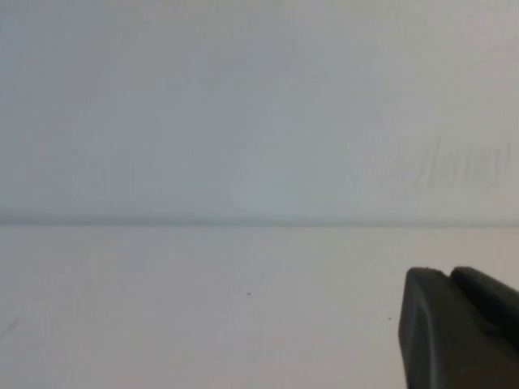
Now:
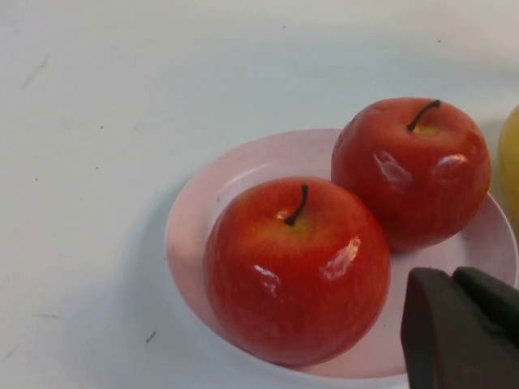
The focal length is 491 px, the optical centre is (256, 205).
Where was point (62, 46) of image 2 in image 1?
[27, 314]
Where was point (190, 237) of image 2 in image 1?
out of view
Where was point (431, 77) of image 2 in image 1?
[376, 363]
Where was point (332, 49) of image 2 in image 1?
[285, 326]
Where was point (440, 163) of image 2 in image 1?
out of view
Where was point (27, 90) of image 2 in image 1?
out of view
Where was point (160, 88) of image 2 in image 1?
[116, 367]
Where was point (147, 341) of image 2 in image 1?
out of view
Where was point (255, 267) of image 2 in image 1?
out of view
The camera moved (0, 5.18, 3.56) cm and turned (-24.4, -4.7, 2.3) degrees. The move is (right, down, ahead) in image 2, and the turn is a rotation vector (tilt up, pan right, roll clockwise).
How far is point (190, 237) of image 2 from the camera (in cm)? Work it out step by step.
Same point in image 1: out of view, so can't triangulate
Depth ~ 27.8 cm
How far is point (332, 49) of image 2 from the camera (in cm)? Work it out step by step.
Same point in image 1: (285, 326)
Lens distortion: small
Corrected for the turn = (285, 326) rotated by (24.4, 4.7, -2.3) degrees = (326, 111)
Parallax in y = 111 - 49 = 62 px
Pixels from centre = 111 - 205 = -94 px
Depth = (focal length * move down - pixels from centre * move ahead) / parallax = (491 * 5.18 - (-94) * 3.56) / 62 = (2543.38 - (-334.64)) / 62 = 2878.02 / 62 = 46.4 cm
